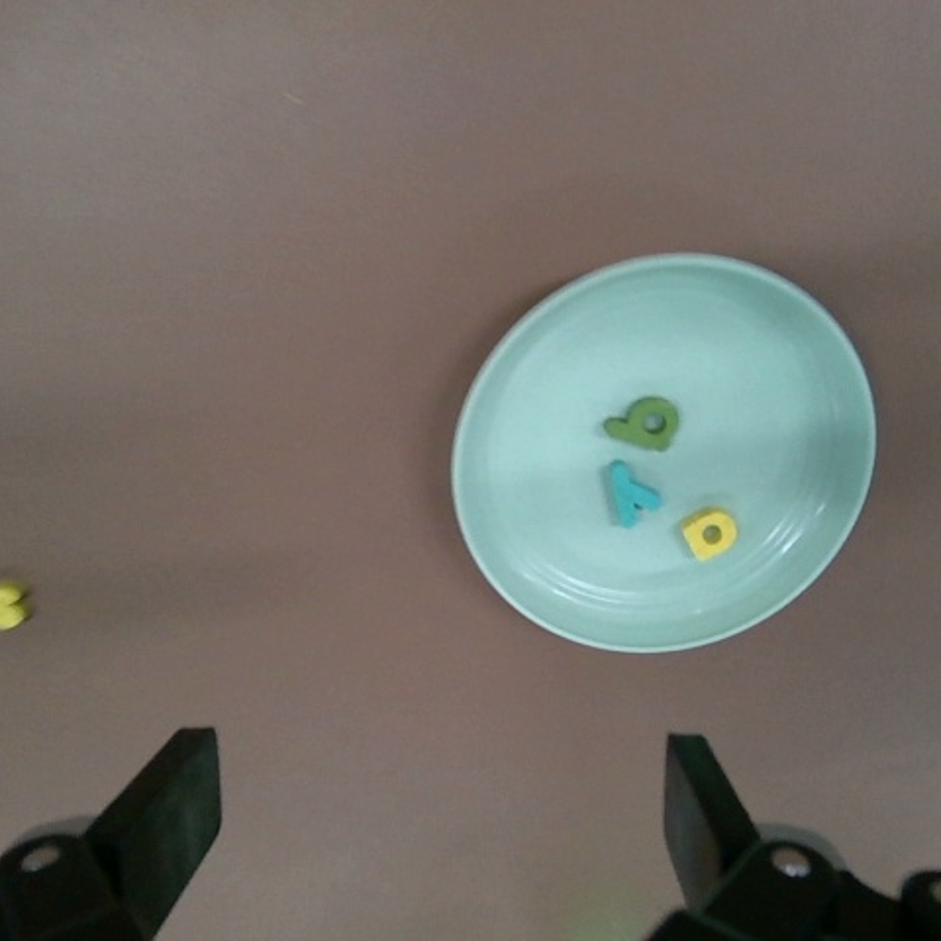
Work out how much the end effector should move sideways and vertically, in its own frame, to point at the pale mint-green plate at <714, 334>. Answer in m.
0.112 right; 0.102 up

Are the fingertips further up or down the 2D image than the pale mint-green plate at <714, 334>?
down

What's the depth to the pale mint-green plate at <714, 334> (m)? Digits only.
0.351

